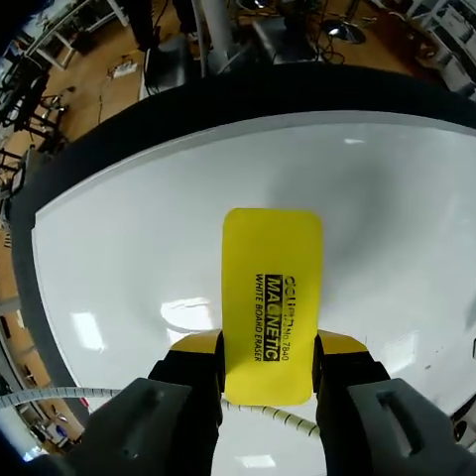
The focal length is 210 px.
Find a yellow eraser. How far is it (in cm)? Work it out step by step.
Location: (271, 247)
Edges: (222, 307), (318, 307)
Size in pixels = 318 - 222 = 96 px
Actual size ≈ 4.3 cm
Distance from the camera = focal length × actual size / size in pixels = 210 × 4.3 / 96 = 9.4 cm
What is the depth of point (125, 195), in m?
0.18
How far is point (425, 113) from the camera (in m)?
0.18
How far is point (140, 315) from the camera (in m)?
0.18
